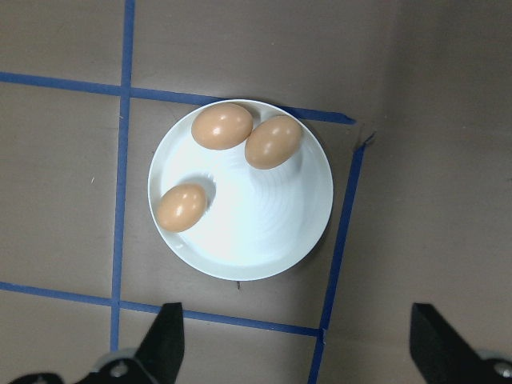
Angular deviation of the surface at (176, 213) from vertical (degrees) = 83
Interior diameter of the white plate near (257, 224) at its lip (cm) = 17
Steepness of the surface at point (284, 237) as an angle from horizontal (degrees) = 6
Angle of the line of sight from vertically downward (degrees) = 14
